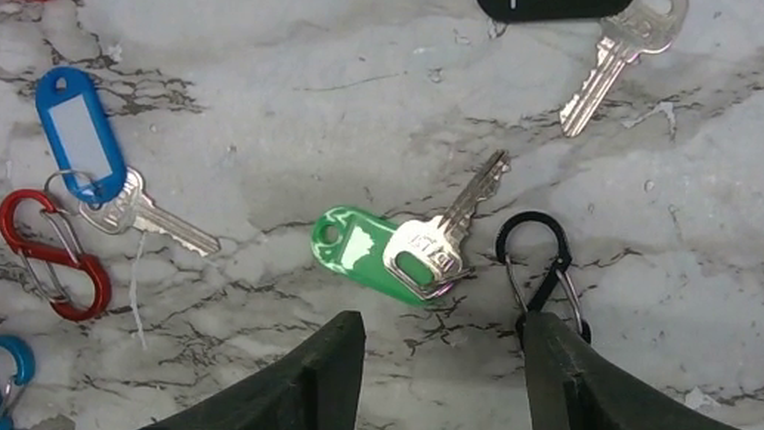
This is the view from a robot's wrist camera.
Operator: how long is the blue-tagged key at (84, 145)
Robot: 0.049m
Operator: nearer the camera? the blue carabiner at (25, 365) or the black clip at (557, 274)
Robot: the black clip
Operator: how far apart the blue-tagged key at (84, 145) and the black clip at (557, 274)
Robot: 0.167m
